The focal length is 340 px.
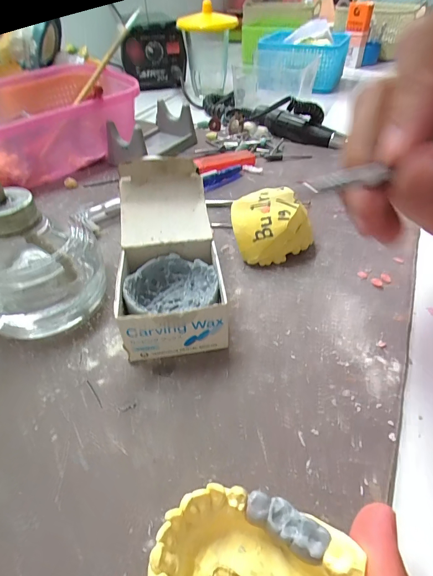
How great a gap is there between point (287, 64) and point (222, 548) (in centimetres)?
59.0

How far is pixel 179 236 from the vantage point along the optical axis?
202 mm

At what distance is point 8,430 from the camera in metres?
0.156

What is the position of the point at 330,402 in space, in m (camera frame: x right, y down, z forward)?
(0.055, 0.055, 0.164)

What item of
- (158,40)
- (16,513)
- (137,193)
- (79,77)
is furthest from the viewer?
(158,40)

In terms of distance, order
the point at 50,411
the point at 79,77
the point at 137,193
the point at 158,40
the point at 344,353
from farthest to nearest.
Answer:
the point at 158,40
the point at 79,77
the point at 137,193
the point at 344,353
the point at 50,411

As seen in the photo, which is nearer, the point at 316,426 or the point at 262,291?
the point at 316,426

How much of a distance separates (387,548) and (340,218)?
23.3 cm

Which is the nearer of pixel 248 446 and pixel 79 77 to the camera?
pixel 248 446

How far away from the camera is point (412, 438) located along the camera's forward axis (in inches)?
6.09

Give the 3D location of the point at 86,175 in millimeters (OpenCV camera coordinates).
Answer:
(-134, -116, 352)

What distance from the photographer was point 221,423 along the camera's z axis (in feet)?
0.515

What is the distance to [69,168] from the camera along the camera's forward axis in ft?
1.144

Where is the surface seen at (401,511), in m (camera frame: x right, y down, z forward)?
(0.073, 0.089, 0.136)

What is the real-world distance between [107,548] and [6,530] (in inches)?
1.53

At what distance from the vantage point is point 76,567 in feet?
0.393

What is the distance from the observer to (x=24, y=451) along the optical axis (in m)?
0.149

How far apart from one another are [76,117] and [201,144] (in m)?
0.140

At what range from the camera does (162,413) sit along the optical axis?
16.1cm

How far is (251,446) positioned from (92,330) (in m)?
0.110

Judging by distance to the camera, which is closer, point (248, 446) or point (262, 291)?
point (248, 446)

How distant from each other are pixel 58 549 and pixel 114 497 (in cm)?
2.3

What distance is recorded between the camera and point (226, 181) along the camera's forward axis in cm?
32.3
